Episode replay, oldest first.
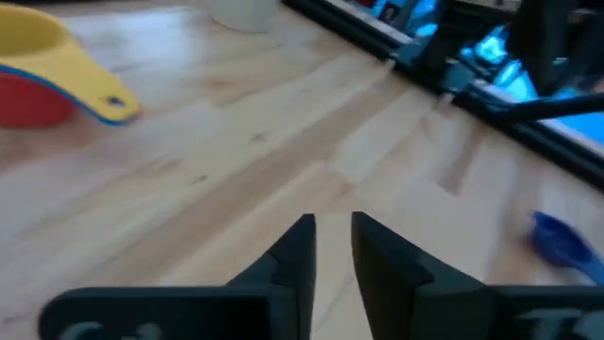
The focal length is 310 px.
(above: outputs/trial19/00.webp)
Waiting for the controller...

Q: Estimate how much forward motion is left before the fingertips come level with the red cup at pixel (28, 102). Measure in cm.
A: 12.7
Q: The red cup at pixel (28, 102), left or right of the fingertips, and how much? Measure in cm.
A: 21.2 to the left
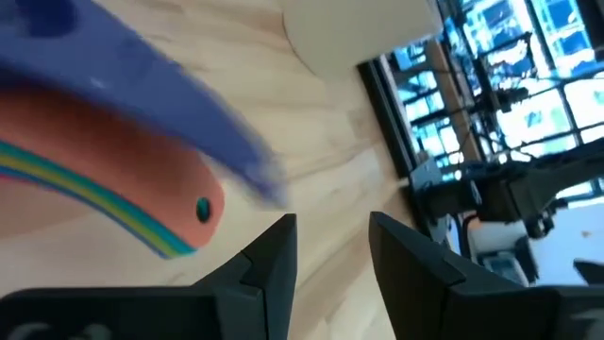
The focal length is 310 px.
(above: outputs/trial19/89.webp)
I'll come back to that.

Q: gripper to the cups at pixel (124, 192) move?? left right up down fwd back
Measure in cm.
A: 6.9 to the left, then 1.5 up, then 0.6 back
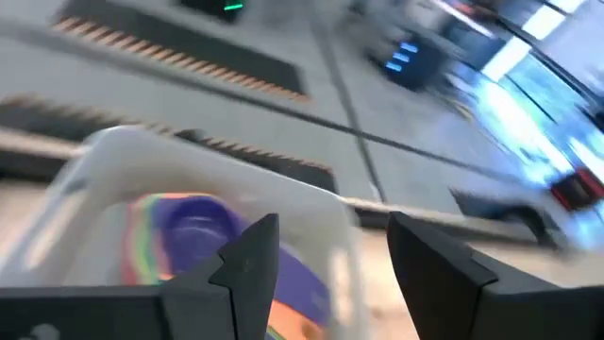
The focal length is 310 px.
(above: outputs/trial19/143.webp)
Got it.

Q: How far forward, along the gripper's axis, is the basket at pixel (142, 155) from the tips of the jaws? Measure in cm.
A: 13.1
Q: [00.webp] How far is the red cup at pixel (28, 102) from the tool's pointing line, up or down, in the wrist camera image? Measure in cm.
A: 2.9 up
